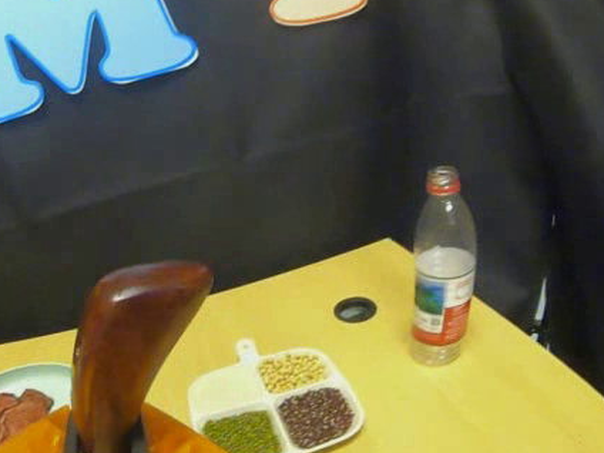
### Measure the spot at pixel 466,153 to the spot at pixel 16,446, straight line. I need it in centimetres.
79.9

### Measure the spot at pixel 2,188 to the spot at pixel 259,446, straight line. I need it in centimetres.
53.3

### Measure the spot at pixel 426,361 to the spot at pixel 316,245, straight line. I need it in centimetres.
37.3

### The spot at pixel 316,245 — depth, in centimetres?
80.8

### Which sits in front relative to the camera, the spot at pixel 126,175 or the spot at pixel 16,446?
spot at pixel 16,446

### Please verify whether the lens is less than 21 centimetres from the spot at pixel 426,361. Write 1 for yes and 0 for no.
0

### Depth ordering question: the spot at pixel 259,446 in front of the spot at pixel 466,153 relative to the camera? Write 1 for yes and 0 for no.
1

